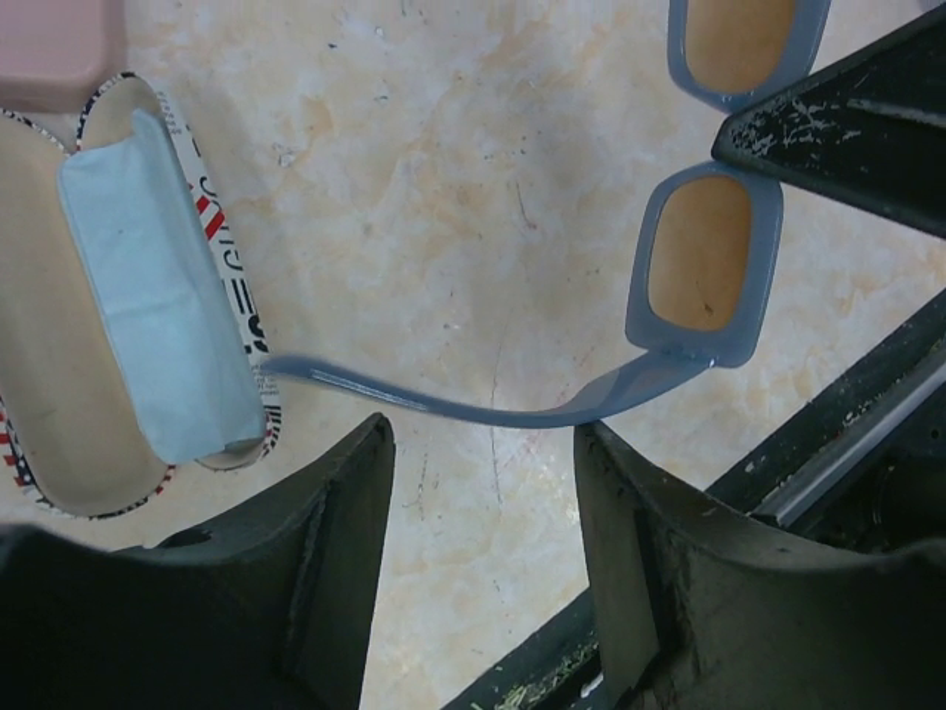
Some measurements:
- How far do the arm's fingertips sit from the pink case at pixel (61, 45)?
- 0.23 m
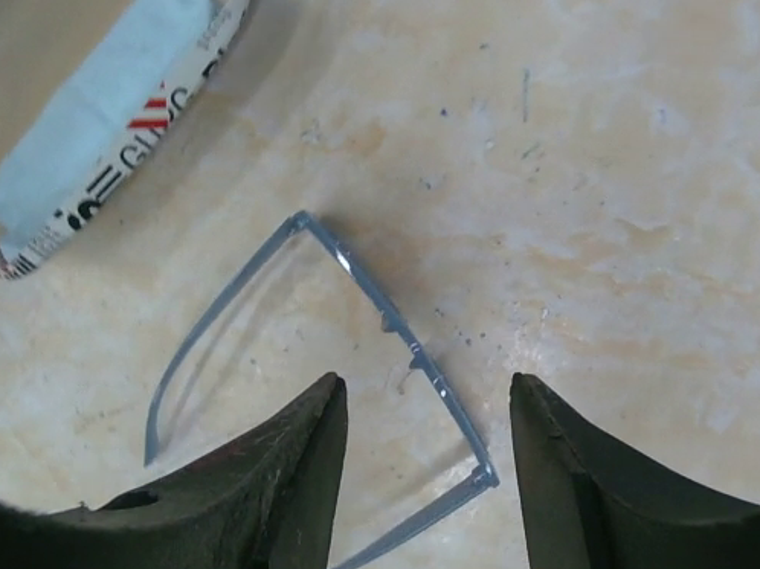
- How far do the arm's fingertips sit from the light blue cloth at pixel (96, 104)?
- 0.22 m
